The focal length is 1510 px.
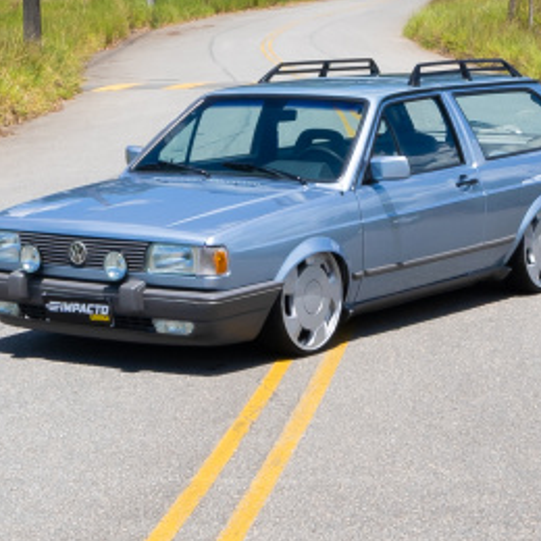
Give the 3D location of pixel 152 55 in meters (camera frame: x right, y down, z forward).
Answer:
(-2.82, -5.17, 35.97)

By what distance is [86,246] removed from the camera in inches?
299

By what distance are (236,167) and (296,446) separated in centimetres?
263

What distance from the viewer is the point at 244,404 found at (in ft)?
23.1

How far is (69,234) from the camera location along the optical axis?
25.0ft

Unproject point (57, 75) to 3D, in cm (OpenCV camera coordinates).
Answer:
(-374, -341, 2626)

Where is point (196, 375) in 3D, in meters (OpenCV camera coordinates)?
(-0.37, 0.53, 7.64)

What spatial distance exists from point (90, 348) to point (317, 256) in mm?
1377

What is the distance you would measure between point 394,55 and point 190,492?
29808mm

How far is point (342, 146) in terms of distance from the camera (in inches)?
334

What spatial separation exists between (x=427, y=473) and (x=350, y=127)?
310 centimetres

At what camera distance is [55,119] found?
73.4 feet

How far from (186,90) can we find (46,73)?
8.51ft

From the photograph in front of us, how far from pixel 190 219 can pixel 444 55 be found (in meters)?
28.4

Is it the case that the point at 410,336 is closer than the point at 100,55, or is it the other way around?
the point at 410,336

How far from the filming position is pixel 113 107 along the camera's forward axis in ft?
78.4

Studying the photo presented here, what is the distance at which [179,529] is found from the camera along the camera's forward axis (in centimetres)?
534

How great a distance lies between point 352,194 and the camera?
8.19 metres

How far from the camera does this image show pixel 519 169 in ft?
31.2

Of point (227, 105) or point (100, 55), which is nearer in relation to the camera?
point (227, 105)
